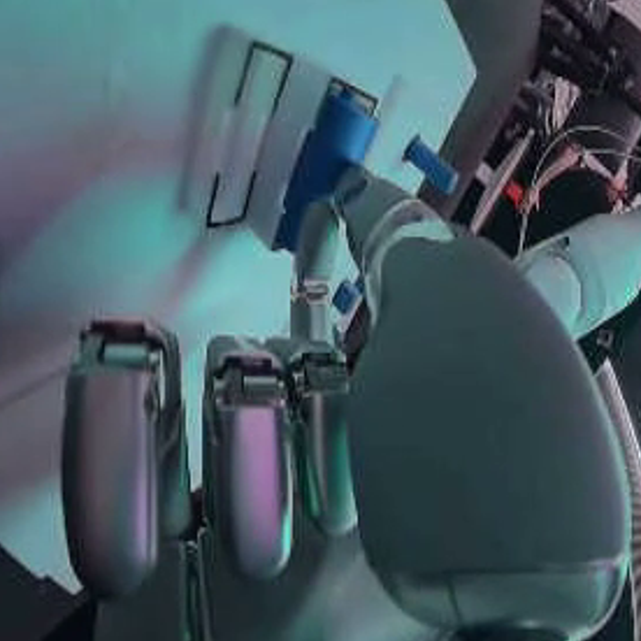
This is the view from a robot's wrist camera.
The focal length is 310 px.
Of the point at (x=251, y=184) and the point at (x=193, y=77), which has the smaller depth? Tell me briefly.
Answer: It looks like the point at (x=193, y=77) is nearer.
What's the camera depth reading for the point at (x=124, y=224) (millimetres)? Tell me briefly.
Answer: 93 millimeters or so.
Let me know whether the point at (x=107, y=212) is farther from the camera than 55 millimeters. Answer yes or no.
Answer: Yes
